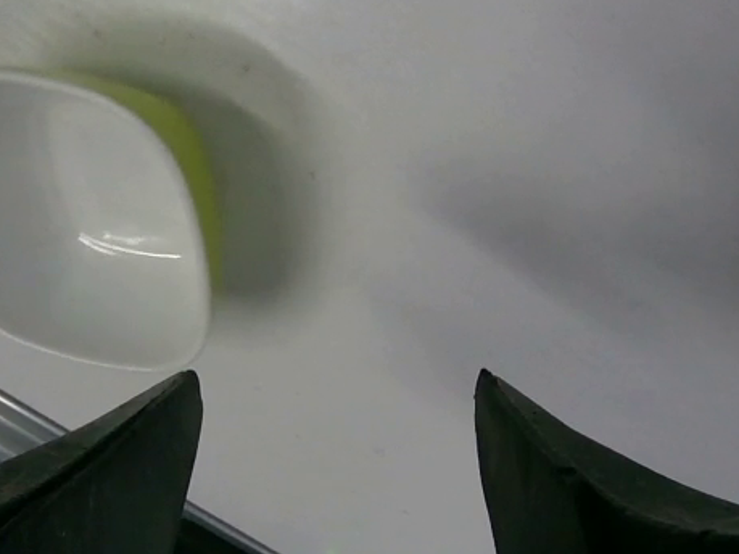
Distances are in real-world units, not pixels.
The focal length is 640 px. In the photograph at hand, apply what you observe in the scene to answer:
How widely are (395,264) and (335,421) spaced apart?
9.0 cm

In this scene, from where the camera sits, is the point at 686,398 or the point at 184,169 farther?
the point at 686,398

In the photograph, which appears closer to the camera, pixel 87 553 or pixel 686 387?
pixel 87 553

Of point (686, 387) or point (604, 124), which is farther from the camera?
point (686, 387)

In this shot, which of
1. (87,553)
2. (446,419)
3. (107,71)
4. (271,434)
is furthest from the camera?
(271,434)

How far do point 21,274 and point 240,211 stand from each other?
85 mm

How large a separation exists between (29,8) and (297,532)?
270mm

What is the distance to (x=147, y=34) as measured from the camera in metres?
0.202

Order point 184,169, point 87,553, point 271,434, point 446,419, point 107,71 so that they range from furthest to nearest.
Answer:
1. point 271,434
2. point 446,419
3. point 107,71
4. point 184,169
5. point 87,553

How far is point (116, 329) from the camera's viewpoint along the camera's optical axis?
0.230 meters

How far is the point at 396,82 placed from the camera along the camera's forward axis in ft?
0.631

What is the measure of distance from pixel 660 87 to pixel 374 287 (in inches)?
4.43

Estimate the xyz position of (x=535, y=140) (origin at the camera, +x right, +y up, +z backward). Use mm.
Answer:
(49, 40, -192)

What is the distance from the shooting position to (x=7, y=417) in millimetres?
341

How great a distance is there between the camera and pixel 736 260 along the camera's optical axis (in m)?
0.198

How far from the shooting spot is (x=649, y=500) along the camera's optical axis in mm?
75

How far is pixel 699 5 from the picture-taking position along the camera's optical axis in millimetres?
164

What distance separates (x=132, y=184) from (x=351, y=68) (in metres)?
0.091

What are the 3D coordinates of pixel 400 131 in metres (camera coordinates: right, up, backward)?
(0.009, 0.045, -0.200)

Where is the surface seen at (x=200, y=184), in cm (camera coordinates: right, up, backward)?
(-5.3, 2.9, -19.7)

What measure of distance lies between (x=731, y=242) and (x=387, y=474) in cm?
17.5

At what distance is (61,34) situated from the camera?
20.8cm

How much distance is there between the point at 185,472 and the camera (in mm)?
134
